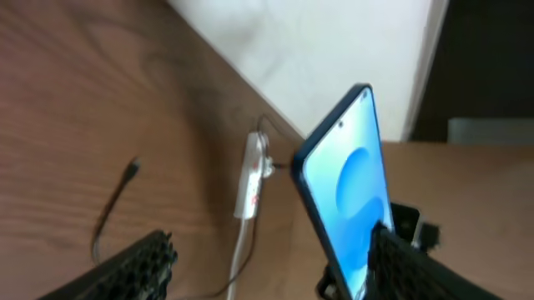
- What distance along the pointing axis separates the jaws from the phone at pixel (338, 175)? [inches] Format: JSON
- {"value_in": 2.2}
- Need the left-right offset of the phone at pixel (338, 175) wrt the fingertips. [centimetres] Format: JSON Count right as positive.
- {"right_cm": 3.9}
